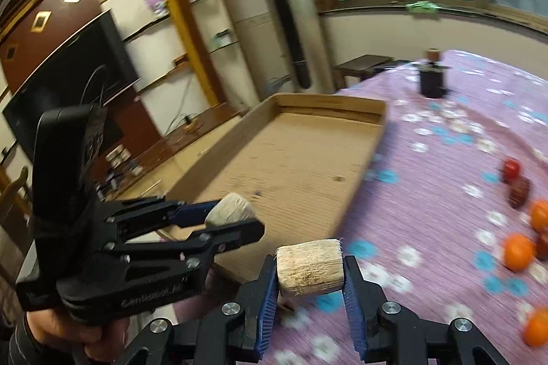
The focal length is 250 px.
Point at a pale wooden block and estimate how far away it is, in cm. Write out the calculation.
Position in the image: (310, 268)
Edge pixels: (277, 271), (342, 265)
Apparent size = sqrt((342 - 277)^2 + (271 - 265)^2) = 65 px
Physical size ≈ 2.9 cm
Depth = focal length * physical size / apparent size = 250 * 2.9 / 65 = 11.2 cm
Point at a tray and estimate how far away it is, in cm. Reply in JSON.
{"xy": [298, 155], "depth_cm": 32.4}
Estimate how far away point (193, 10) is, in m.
1.35
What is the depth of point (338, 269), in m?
0.11
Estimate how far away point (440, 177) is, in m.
0.25
